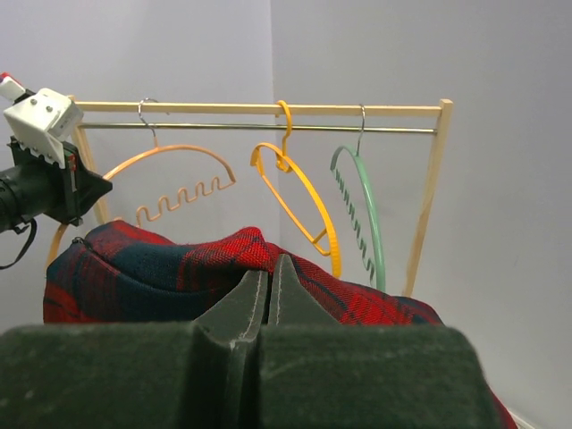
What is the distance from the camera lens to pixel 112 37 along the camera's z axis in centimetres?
67.2

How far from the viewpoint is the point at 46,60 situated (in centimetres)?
61.8

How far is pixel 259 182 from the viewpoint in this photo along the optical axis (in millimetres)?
1057

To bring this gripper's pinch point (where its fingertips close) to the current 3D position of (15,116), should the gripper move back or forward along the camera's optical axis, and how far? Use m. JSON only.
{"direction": "forward", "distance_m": 0.197}

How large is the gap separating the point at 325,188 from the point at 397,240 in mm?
241

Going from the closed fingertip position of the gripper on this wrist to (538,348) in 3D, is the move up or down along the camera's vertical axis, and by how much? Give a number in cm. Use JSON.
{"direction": "down", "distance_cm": 22.5}

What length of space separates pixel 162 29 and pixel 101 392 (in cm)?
84.4

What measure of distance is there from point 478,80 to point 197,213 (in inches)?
27.61

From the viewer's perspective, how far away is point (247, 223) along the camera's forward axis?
3.532 feet

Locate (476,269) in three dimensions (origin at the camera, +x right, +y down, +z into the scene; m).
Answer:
(0.372, 0.105, 0.687)

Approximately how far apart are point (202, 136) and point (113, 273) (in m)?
0.77

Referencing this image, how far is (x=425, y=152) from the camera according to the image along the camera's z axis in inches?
27.05

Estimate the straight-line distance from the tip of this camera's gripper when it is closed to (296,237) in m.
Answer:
0.97

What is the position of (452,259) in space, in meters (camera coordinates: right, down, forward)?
(0.339, 0.089, 0.721)

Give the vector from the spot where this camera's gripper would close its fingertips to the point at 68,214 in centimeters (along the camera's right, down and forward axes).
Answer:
(-26.1, -2.3, 27.2)

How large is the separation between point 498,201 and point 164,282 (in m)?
0.64

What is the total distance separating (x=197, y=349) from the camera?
0.04 meters

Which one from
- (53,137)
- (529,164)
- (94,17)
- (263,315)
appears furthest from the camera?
(94,17)

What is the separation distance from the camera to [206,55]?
0.81m

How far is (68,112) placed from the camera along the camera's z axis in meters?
0.36

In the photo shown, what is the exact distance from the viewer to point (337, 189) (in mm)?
916

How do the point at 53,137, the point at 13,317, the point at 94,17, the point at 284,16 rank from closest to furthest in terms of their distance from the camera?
the point at 53,137 → the point at 94,17 → the point at 13,317 → the point at 284,16

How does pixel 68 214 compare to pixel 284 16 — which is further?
pixel 284 16

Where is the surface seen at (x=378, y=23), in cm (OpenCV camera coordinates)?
(17.4, -37.3, 67.4)

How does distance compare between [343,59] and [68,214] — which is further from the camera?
[343,59]

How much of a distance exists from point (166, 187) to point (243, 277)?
2.607 ft

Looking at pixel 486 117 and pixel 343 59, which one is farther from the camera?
pixel 343 59
